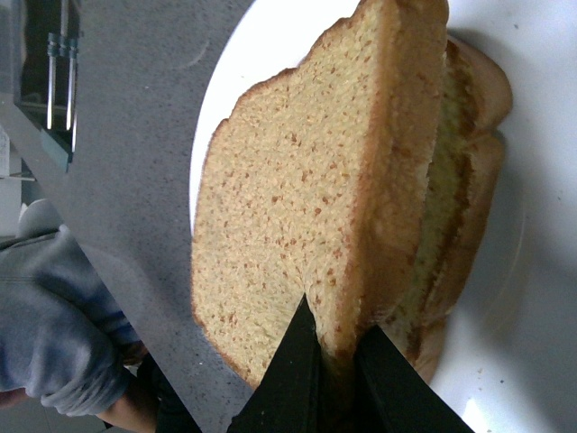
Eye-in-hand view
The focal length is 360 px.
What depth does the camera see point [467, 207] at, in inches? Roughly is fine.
4
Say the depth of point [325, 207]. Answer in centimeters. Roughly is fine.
9
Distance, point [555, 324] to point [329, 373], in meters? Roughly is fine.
0.08
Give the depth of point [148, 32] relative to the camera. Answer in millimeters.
339
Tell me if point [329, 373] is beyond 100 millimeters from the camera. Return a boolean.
false
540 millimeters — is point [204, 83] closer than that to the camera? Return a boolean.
true
